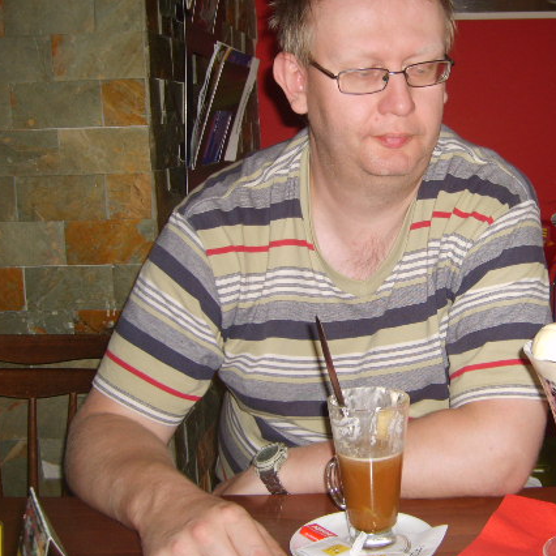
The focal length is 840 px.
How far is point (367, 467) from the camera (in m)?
0.764
